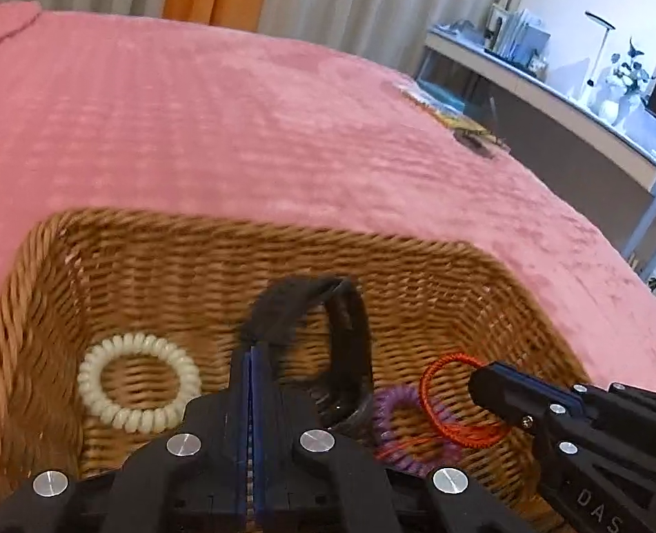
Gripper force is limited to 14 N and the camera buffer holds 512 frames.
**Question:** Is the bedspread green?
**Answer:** No, the bedspread is pink.

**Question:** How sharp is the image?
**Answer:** Slightly soft and grainy

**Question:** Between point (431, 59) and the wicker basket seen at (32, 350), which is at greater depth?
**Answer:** point (431, 59)

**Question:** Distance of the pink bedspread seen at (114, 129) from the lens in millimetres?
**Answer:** 374 millimeters

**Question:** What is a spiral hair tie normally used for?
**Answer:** It is used to hold hair back, such as in a ponytail.

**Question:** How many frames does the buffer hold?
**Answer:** 512 frames

